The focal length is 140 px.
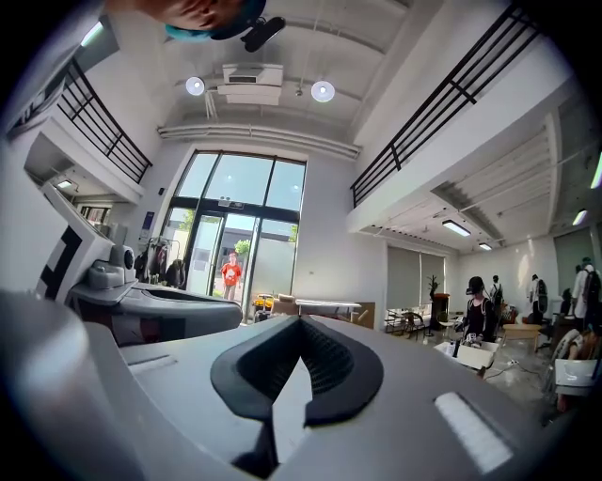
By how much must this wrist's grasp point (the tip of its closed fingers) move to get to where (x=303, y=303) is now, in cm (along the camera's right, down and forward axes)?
(4.3, 98.8, 229.1)

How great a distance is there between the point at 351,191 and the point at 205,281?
174.03 inches

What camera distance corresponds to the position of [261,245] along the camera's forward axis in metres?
3.33

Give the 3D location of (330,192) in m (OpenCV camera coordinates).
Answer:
(0.776, -1.399, 3.600)

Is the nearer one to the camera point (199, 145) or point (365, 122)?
point (365, 122)

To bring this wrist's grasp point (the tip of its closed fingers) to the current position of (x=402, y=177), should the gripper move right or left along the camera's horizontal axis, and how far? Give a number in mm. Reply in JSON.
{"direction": "right", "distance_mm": 1493}

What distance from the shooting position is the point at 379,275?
11.099 feet

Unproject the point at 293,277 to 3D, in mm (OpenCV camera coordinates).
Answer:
(-161, 717, 3055)

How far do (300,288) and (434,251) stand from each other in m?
4.81

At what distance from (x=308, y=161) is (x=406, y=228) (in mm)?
3289

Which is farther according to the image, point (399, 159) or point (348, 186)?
point (348, 186)

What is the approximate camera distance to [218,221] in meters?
3.26

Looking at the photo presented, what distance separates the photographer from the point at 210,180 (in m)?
3.37

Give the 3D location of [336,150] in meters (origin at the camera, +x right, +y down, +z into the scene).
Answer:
(1.032, -2.786, 3.697)

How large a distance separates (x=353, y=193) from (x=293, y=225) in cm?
184.3

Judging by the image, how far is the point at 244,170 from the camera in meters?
3.60

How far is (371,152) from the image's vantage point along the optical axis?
3.00 meters

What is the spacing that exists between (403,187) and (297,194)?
2.56 meters

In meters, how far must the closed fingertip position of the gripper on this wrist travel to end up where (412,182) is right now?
2.27

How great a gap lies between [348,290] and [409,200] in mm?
2282

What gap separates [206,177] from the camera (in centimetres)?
336.2

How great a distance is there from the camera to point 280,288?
317.8 centimetres

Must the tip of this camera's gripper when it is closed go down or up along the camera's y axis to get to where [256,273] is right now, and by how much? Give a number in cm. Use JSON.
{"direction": "down", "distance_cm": 62.1}

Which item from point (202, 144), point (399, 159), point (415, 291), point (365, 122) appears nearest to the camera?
point (399, 159)

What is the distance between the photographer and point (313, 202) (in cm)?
347.1

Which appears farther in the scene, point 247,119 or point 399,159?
point 247,119

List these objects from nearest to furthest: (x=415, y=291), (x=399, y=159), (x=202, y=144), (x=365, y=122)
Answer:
(x=399, y=159), (x=365, y=122), (x=202, y=144), (x=415, y=291)
